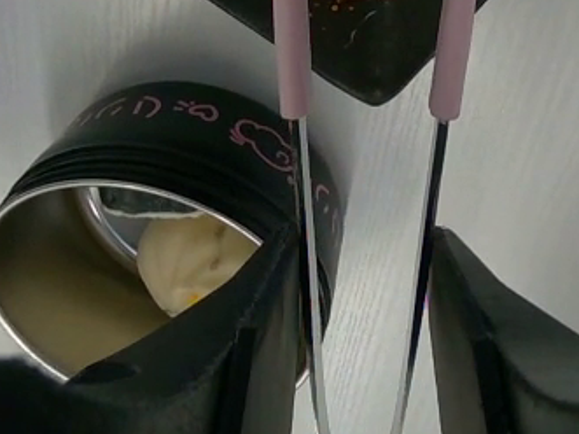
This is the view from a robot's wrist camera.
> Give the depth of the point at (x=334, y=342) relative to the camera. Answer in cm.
The depth is 33.6 cm.
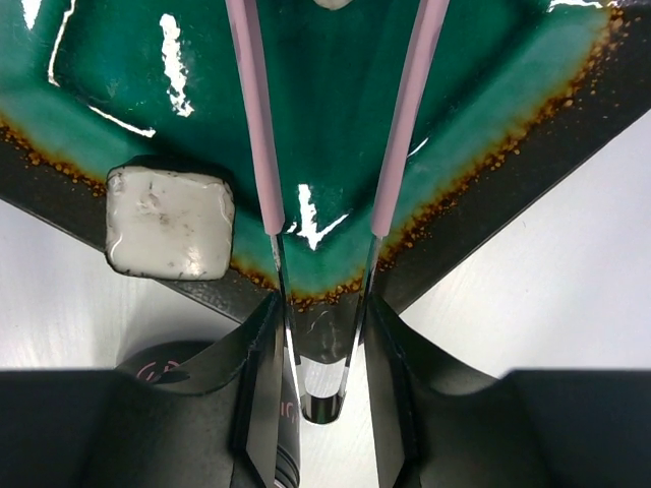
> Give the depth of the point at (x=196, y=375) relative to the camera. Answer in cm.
The depth is 7.3 cm.
